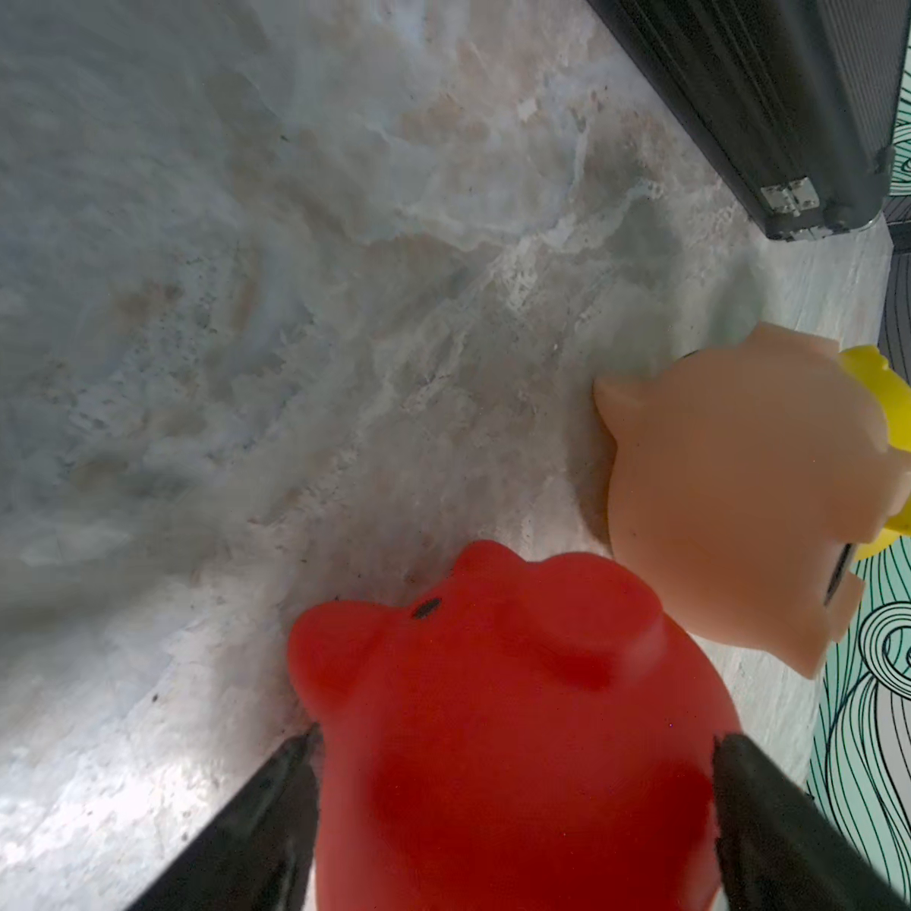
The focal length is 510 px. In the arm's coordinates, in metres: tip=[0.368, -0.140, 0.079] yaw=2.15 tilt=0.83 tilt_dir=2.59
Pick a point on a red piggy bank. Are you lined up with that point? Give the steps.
Red piggy bank: pixel (520, 710)
Spot straight below the gripper: (507, 754)
Error right in the image: about 0.003 m
Error up in the image: about 0.008 m
Image right, in the arm's axes = (cos(yaw), sin(yaw)) = (cos(2.15), sin(2.15)) = (-0.547, 0.837)
Image up, in the arm's axes = (-sin(yaw), cos(yaw)) = (-0.837, -0.547)
Move = error right * image right + error up * image up = 0.003 * (-0.547, 0.837) + 0.008 * (-0.837, -0.547) = (-0.008, -0.002) m
Target = tip + move = (0.368, -0.140) + (-0.008, -0.002) = (0.360, -0.142) m
Distance to move = sqrt((-0.008)^2 + (-0.002)^2) = 0.008 m
Lined up (within 0.02 m)? 0.008 < 0.02, so yes
